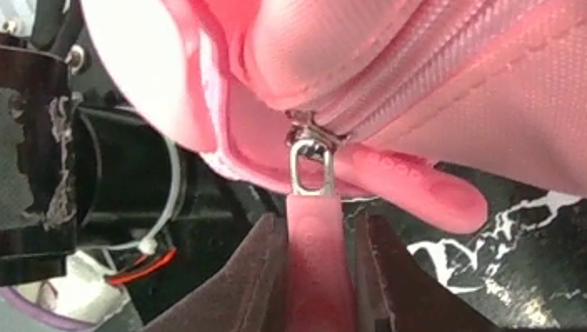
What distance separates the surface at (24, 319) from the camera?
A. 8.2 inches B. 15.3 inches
B
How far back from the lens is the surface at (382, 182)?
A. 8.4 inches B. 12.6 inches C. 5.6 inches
C
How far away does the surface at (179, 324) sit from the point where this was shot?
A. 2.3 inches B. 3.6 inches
B
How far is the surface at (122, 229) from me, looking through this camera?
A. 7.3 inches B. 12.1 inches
B
